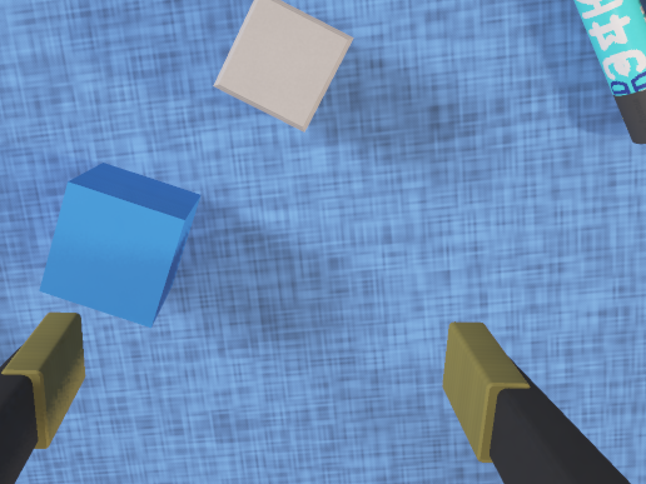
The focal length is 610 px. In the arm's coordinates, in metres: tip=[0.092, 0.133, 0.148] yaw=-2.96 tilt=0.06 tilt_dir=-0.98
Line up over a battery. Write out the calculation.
Battery: pixel (617, 40)
Spot straight below the gripper: (267, 282)
Error right in the image ≈ 0.096 m
Error up in the image ≈ 0.079 m
Image right, in the arm's axes = (cos(yaw), sin(yaw)) = (cos(-2.96), sin(-2.96)) = (-0.984, -0.181)
Image up, in the arm's axes = (-sin(yaw), cos(yaw)) = (0.181, -0.984)
Move = error right · image right + error up · image up = 0.096 · (-0.984, -0.181) + 0.079 · (0.181, -0.984) = (-0.080, -0.095) m
Goal = tip + move = (0.092, 0.133) + (-0.080, -0.095) = (0.012, 0.038) m
Distance to move = √((-0.080)² + (-0.095)²) = 0.124 m
Lined up before moving (within 0.02 m)? 0.124 ≥ 0.02, so no
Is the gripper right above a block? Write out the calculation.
Block: pixel (119, 243)
Spot straight below the gripper: (267, 282)
Error right in the image ≈ -0.041 m
Error up in the image ≈ 0.022 m
Image right, in the arm's axes = (cos(yaw), sin(yaw)) = (cos(-2.96), sin(-2.96)) = (-0.984, -0.181)
Image up, in the arm's axes = (-sin(yaw), cos(yaw)) = (0.181, -0.984)
Move = error right · image right + error up · image up = -0.041 · (-0.984, -0.181) + 0.022 · (0.181, -0.984) = (0.044, -0.014) m
Goal = tip + move = (0.092, 0.133) + (0.044, -0.014) = (0.136, 0.119) m
Distance to move = √(0.044² + (-0.014)²) = 0.046 m
Lined up (within 0.02 m)? 0.046 ≥ 0.02, so no
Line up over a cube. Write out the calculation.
Cube: pixel (282, 60)
Spot straight below the gripper: (267, 282)
Error right in the image ≈ 0.003 m
Error up in the image ≈ 0.072 m
Image right, in the arm's axes = (cos(yaw), sin(yaw)) = (cos(-2.96), sin(-2.96)) = (-0.984, -0.181)
Image up, in the arm's axes = (-sin(yaw), cos(yaw)) = (0.181, -0.984)
Move = error right · image right + error up · image up = 0.003 · (-0.984, -0.181) + 0.072 · (0.181, -0.984) = (0.010, -0.071) m
Goal = tip + move = (0.092, 0.133) + (0.010, -0.071) = (0.102, 0.062) m
Distance to move = √(0.010² + (-0.071)²) = 0.072 m
Lined up before moving (within 0.02 m)? 0.072 ≥ 0.02, so no
